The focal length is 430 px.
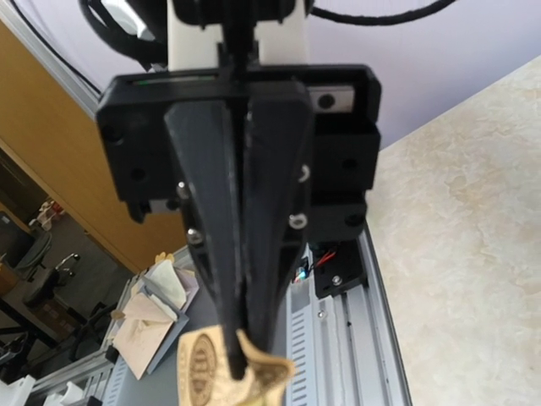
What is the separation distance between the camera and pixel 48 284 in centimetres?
283.5

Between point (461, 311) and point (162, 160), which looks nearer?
point (162, 160)

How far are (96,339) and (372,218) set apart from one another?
281.7 centimetres

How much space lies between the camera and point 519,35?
628 mm

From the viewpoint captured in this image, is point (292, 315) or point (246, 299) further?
point (292, 315)

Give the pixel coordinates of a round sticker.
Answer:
(199,365)

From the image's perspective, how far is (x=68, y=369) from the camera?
2.628 ft

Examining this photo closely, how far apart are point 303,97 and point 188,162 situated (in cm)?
4.1

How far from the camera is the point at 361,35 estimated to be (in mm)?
651

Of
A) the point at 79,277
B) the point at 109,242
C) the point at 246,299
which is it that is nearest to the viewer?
the point at 246,299

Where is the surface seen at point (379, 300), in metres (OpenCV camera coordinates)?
(0.128, 0.110, 0.471)

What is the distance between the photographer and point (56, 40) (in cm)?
66.2

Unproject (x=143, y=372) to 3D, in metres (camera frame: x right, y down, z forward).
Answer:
(-0.196, 0.270, 0.648)

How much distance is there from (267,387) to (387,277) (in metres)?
0.418

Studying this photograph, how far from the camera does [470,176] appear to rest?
52.2 cm

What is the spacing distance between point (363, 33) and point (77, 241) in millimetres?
5132

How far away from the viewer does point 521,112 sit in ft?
1.767

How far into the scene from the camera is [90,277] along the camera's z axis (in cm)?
388.0
